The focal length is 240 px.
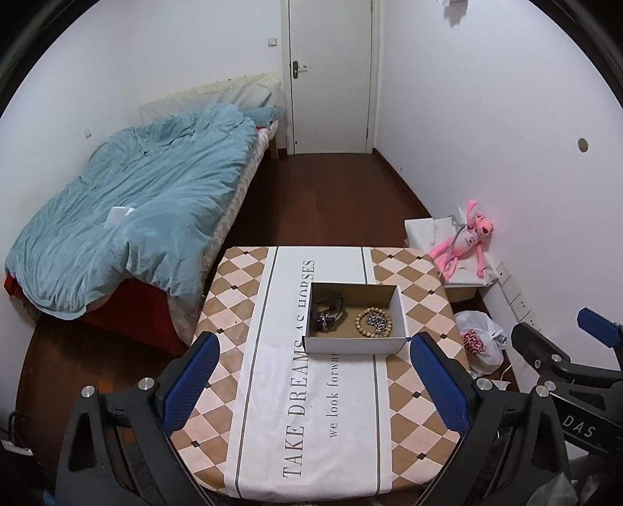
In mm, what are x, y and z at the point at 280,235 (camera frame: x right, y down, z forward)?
(-191, -174, 1421)

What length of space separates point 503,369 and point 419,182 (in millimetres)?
1313

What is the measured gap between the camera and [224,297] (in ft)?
1.719

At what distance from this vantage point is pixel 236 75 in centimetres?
168.2

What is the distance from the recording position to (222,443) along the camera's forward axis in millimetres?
299

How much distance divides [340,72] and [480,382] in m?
2.560

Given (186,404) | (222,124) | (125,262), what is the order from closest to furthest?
(186,404) < (125,262) < (222,124)

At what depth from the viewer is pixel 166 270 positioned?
473mm

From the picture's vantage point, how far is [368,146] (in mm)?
2375

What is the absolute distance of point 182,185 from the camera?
0.697m

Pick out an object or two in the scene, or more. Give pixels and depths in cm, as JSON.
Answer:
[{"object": "blue duvet", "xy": [136, 218], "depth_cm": 47.6}, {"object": "pink plush toy", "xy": [465, 243], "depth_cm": 90.2}, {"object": "plastic bag", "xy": [477, 339], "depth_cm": 68.3}, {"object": "door", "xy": [331, 74], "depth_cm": 177.2}, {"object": "table", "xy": [273, 389], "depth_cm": 37.9}, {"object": "open cardboard box", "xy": [352, 345], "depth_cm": 39.2}]

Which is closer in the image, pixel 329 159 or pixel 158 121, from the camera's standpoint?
pixel 158 121

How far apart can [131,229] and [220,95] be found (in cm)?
205.5

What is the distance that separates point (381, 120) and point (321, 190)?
3.554 ft

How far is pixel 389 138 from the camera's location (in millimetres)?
1924

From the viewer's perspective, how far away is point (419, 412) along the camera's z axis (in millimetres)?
335

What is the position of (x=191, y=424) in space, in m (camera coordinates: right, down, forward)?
(-0.217, 0.285, 0.317)
